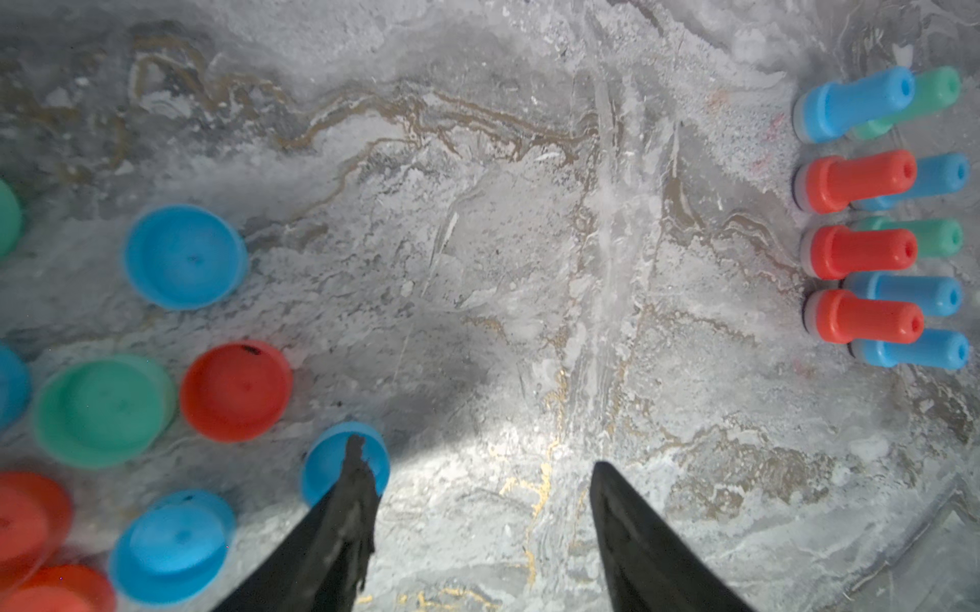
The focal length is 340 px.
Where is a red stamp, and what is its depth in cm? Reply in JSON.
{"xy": [859, 249], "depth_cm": 16.1}
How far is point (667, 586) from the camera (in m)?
0.06
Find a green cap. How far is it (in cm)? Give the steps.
Position in the image: (103, 410)
Edges: (88, 361), (121, 462)
Span in the image = √((121 − 88)² + (462 − 361)²) = 106 px
Real span ≈ 2.6 cm
Distance = focal length × real span ÷ span in the image = 340 × 2.6 ÷ 106 = 8.3 cm
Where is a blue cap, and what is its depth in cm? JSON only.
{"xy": [185, 258], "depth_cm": 9.4}
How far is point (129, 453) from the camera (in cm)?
9.1
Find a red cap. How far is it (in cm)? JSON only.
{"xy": [236, 391], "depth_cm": 10.1}
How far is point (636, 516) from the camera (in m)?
0.07
